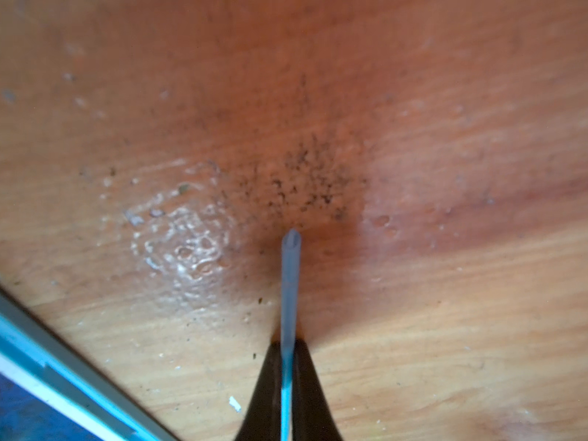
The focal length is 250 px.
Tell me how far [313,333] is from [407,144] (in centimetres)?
6.7

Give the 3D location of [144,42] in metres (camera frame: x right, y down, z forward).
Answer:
(-0.029, -0.032, 0.046)

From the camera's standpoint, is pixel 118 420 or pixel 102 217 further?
pixel 118 420

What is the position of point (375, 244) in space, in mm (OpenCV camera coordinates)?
(23, 6, 72)

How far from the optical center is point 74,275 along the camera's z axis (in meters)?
0.073

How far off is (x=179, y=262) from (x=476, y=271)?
91 millimetres

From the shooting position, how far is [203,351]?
93 mm

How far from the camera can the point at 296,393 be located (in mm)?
77

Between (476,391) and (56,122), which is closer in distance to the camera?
(56,122)

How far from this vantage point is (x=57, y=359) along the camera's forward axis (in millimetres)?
87

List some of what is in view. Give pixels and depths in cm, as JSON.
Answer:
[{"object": "tablet", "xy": [0, 336], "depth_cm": 8.0}, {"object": "table", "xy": [477, 267], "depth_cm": 7.8}, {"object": "thin blue stylus", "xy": [291, 274], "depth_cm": 7.6}]

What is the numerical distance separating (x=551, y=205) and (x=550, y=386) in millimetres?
99

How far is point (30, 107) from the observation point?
0.051 m

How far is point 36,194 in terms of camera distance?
60mm

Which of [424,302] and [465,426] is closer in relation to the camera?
[424,302]

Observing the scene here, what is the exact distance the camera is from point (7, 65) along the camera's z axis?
0.047 meters

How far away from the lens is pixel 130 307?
0.080 meters
